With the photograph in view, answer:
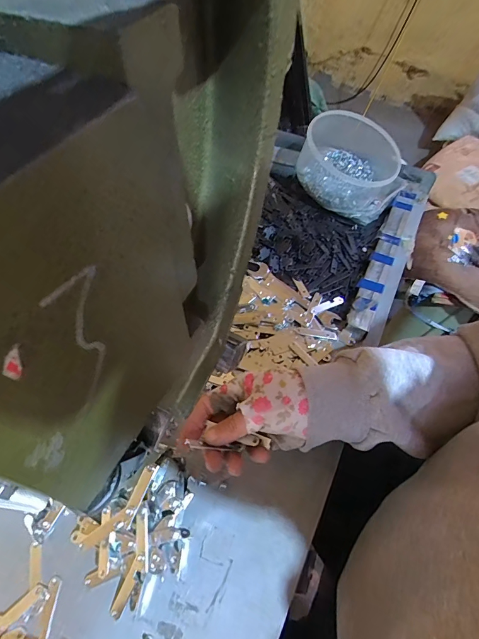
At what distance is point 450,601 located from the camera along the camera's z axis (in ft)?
0.74

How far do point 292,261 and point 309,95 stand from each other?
149.9cm

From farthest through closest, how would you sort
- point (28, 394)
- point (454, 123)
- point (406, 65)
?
1. point (406, 65)
2. point (454, 123)
3. point (28, 394)

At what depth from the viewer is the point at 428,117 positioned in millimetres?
2273

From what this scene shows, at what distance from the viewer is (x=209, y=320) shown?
19.8 centimetres

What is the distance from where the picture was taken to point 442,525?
0.26 m

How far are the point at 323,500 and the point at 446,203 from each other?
174.9cm

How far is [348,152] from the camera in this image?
0.61m

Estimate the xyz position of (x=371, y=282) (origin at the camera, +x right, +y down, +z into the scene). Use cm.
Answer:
(17.6, -4.9, 47.9)

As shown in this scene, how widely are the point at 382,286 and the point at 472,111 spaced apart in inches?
76.12

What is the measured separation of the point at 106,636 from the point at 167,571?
6.2cm

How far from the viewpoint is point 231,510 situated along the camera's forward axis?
0.34m

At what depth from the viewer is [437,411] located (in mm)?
324

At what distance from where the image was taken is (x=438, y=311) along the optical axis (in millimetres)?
966

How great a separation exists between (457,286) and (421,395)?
0.70 metres

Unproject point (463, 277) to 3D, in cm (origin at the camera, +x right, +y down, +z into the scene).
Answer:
(56.3, -10.5, 90.3)

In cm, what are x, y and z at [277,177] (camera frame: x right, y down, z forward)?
(6.6, -24.4, 61.8)

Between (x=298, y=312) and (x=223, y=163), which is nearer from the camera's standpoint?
(x=223, y=163)

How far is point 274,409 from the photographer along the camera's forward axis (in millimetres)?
300

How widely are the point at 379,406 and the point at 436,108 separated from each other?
2.66 metres

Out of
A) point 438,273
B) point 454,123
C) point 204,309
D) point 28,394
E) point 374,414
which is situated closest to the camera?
point 28,394

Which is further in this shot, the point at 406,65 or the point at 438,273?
the point at 406,65
